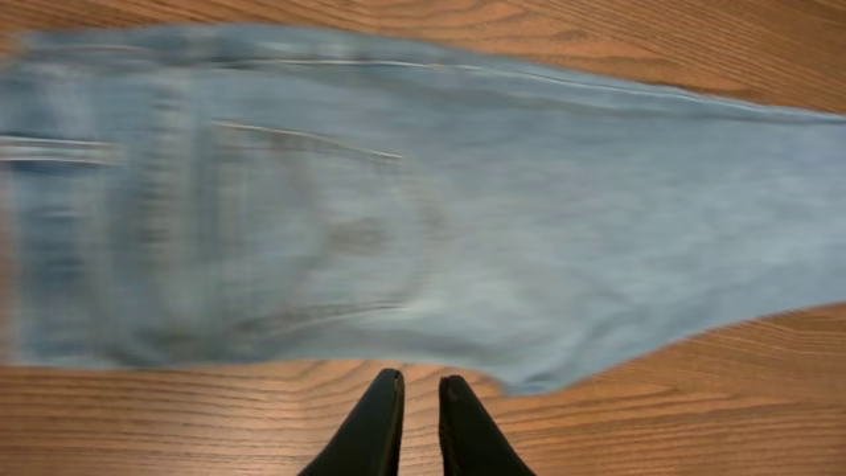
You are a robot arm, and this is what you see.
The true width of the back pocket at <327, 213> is 6.1 in.
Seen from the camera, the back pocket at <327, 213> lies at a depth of 12.1 in.
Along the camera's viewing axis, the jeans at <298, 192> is 11.8 in out.
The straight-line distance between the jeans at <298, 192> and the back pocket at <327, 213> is 1.0 in.
